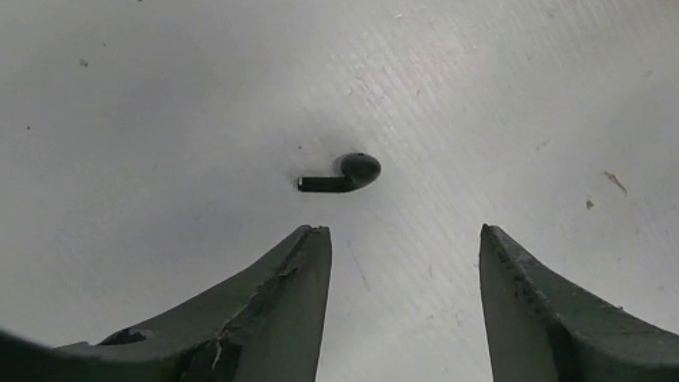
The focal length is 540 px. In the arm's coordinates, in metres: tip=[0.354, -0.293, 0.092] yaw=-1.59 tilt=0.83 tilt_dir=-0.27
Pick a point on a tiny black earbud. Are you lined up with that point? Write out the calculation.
Tiny black earbud: at (361, 169)
Spot straight below the gripper: (360, 202)
Error right in the image ≈ -0.001 m
Error up in the image ≈ 0.014 m
Image right, in the arm's axes = (cos(yaw), sin(yaw)) = (cos(-1.59), sin(-1.59)) = (-0.019, -1.000)
Image up, in the arm's axes = (-sin(yaw), cos(yaw)) = (1.000, -0.019)
Move = error right · image right + error up · image up = -0.001 · (-0.019, -1.000) + 0.014 · (1.000, -0.019) = (0.014, 0.001) m
Goal = tip + move = (0.354, -0.293) + (0.014, 0.001) = (0.368, -0.292) m
Distance to move = √(0.014² + 0.001²) = 0.014 m
Lined up (within 0.02 m)? 0.014 < 0.02, so yes
